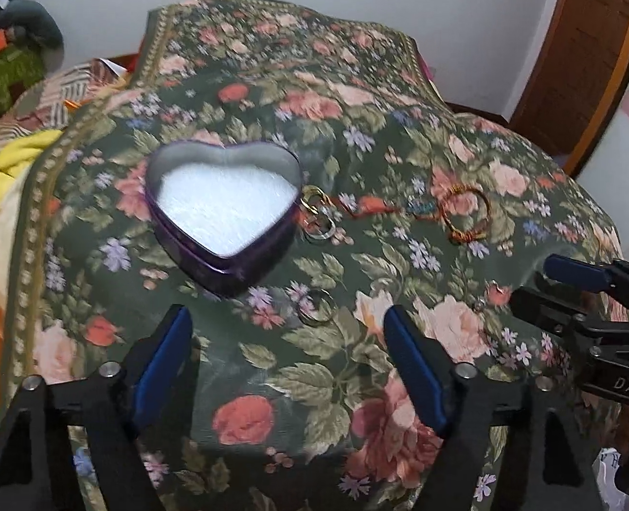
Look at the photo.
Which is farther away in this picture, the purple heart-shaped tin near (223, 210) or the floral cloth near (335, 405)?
purple heart-shaped tin
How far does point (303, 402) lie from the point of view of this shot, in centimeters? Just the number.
13.1
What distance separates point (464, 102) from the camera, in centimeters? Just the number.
176.1
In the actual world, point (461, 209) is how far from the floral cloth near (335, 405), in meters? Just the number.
0.206
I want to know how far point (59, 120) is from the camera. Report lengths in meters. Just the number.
0.536
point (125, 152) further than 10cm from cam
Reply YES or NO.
YES
